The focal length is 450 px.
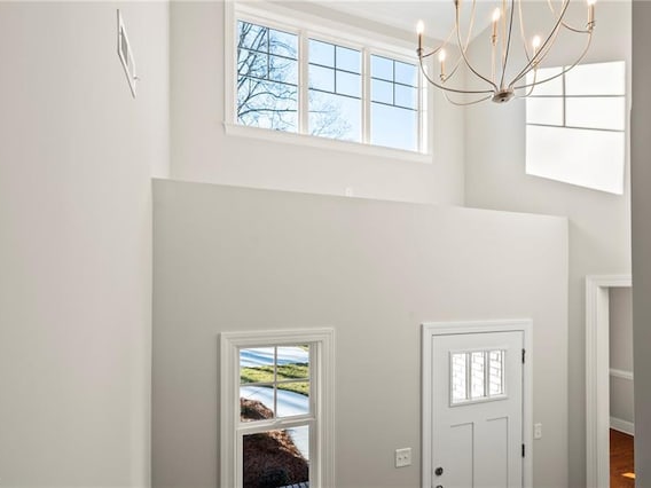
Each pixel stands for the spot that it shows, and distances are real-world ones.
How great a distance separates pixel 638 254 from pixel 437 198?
4.63m

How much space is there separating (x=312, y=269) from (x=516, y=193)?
2.58 meters

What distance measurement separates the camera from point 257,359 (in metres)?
2.92

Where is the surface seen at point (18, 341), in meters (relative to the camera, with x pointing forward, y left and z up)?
(0.59, 0.41, -0.13)

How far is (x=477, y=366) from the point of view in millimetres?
3590

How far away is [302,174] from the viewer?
4.25m

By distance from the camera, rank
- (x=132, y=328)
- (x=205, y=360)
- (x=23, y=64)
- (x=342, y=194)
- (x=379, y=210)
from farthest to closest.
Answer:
(x=342, y=194)
(x=379, y=210)
(x=205, y=360)
(x=132, y=328)
(x=23, y=64)

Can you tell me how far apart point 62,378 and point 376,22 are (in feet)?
15.6

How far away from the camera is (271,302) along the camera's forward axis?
2779 mm

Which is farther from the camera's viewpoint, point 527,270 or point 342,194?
point 342,194

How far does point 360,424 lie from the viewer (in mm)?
3026

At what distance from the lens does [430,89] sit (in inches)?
194

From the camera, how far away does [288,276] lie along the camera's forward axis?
2.83m

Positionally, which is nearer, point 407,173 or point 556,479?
point 556,479

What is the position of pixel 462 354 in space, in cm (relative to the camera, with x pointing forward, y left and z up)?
(346, -105, -85)

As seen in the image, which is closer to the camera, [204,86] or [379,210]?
[379,210]

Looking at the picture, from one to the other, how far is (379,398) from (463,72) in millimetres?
3852

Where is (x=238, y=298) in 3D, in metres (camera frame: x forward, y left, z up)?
(2.69, 0.52, -0.33)

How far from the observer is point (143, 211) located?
6.60ft

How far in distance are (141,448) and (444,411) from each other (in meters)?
2.24

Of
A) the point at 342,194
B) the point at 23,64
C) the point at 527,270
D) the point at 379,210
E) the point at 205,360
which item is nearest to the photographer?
the point at 23,64

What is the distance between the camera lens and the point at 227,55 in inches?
155

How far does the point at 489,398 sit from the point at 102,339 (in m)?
3.28
